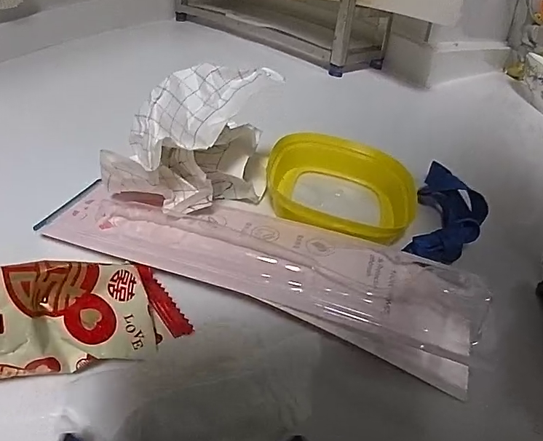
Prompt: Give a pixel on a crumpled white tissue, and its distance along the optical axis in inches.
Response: 204,425, 4.6 inches

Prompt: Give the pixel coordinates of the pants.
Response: I can't tell, because I don't see any pants.

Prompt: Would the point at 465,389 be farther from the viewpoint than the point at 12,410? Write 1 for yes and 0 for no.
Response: 1

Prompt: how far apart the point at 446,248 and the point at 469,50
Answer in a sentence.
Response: My estimate is 14.6 inches.

